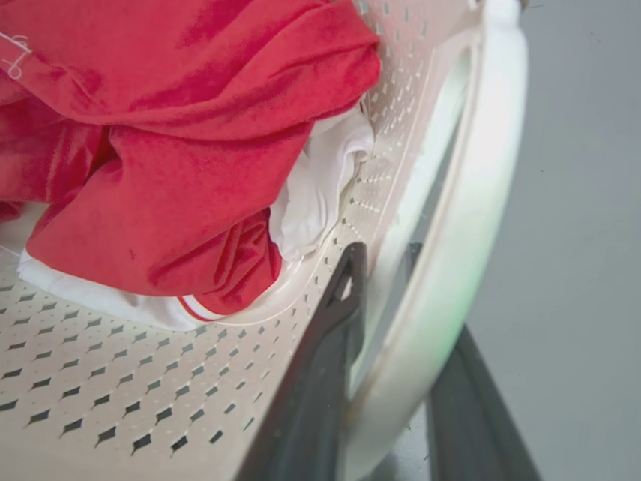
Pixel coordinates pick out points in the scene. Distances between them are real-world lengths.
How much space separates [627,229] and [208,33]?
0.491 metres

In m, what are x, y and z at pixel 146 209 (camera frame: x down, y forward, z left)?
(-0.013, 0.164, 0.071)

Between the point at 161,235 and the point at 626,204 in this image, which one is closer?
the point at 161,235

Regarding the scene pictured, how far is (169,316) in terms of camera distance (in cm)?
19.7

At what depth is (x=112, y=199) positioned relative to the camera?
0.168 metres

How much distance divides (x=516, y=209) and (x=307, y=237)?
32.7cm

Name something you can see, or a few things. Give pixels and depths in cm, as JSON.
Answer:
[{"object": "clothes", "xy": [149, 116], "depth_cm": 15.6}]

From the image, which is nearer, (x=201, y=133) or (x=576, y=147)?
(x=201, y=133)

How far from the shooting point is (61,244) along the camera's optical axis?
0.606 ft

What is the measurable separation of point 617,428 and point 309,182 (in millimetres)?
473

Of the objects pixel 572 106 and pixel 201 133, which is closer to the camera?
pixel 201 133

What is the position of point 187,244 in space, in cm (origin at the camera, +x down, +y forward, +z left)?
(0.1, 16.5, 5.5)

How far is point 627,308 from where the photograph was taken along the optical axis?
39.4cm

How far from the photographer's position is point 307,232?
0.193 m

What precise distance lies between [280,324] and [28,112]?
148mm

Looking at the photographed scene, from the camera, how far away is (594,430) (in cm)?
38.6

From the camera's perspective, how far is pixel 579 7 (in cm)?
40.6

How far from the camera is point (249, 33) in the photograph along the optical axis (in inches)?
6.07
